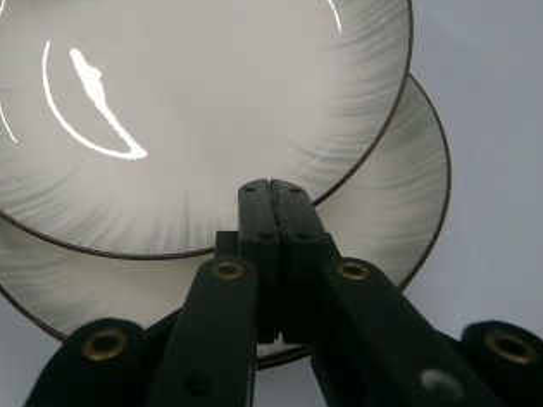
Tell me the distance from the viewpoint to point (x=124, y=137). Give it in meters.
Close to 0.164 meters.
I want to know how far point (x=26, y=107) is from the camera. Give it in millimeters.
156 millimeters or so.
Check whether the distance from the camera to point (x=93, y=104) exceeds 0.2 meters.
No.
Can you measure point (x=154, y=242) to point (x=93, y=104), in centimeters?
7.7 centimeters or so.
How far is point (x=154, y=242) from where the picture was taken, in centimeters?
Depth: 13.7 centimeters.
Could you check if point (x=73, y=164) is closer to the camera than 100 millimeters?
No.
